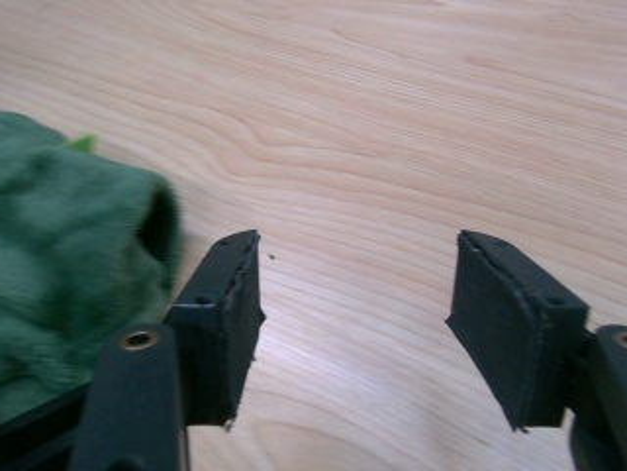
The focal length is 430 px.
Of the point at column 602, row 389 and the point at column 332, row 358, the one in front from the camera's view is the point at column 602, row 389.
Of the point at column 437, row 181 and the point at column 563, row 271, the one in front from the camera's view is the point at column 563, row 271.
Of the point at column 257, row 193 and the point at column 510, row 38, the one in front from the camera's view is the point at column 257, row 193.
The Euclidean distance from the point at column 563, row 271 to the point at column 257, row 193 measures 13.6 cm.
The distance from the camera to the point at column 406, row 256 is 17.5 cm.
